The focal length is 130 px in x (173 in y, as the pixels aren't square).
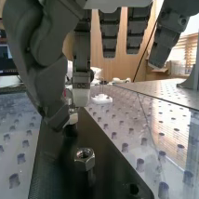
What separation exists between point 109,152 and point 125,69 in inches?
120.40

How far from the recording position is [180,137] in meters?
0.142

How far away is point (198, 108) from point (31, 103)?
1.140 feet

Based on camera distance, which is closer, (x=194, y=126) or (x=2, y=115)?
(x=194, y=126)

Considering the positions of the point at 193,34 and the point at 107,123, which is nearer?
the point at 107,123

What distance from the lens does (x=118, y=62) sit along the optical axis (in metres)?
2.952

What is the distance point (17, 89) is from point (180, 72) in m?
2.782

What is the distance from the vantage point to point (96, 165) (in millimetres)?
96

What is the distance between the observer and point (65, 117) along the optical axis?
0.340ft

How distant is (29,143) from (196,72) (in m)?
0.449

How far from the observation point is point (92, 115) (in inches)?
8.34

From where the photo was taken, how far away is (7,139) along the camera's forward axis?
0.151m

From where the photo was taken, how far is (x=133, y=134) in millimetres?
152

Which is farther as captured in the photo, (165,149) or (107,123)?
(107,123)

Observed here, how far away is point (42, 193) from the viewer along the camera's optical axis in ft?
0.253

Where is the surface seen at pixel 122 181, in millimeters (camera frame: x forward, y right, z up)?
(82, 15, -40)

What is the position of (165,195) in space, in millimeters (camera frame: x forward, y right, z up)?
(80, 42, -46)
